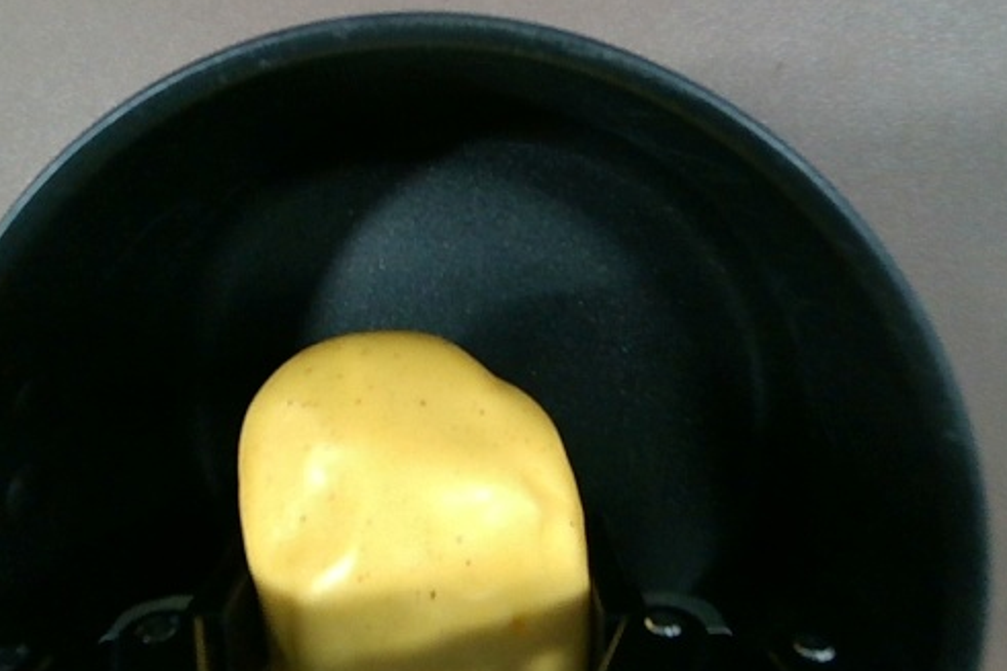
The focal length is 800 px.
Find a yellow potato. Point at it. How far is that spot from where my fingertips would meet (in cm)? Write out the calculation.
Where the fingertips would meet: at (428, 546), depth: about 16.4 cm
Yellow potato: at (413, 542), depth: about 12.2 cm
Ahead = object depth - fingertip depth = 12.2 - 16.4 = -4.2 cm
Right of the fingertips: about 0.0 cm
Down from the fingertips: about -1.6 cm
Distance = sqrt(ahead^2 + right^2 + down^2) = sqrt((-4.2)^2 + 0.0^2 + (-1.6)^2) = 4.5 cm
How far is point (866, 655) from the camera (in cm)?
10.3
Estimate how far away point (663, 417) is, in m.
0.199
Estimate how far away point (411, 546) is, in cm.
12.2
